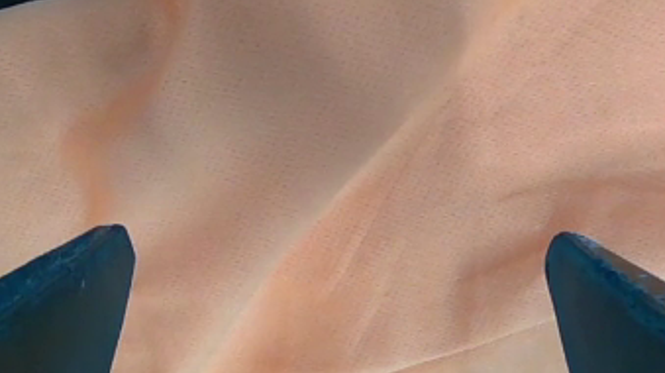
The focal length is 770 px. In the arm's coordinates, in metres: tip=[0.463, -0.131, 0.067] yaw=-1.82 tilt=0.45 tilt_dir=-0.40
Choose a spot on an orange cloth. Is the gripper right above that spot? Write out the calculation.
Orange cloth: pixel (640, 2)
Going straight down, the gripper lands at: (325, 139)
Offset right in the image ≈ 0.076 m
Offset up in the image ≈ 0.036 m
Image right, in the arm's axes = (cos(yaw), sin(yaw)) = (cos(-1.82), sin(-1.82)) = (-0.247, -0.969)
Image up, in the arm's axes = (-sin(yaw), cos(yaw)) = (0.969, -0.247)
Move = offset right × image right + offset up × image up = 0.076 × (-0.247, -0.969) + 0.036 × (0.969, -0.247) = (0.016, -0.083) m
Goal = tip + move = (0.463, -0.131) + (0.016, -0.083) = (0.479, -0.214) m
Length of the move = √(0.016² + (-0.083)²) = 0.085 m
Lined up (within 0.02 m)? 0.085 ≥ 0.02, so no
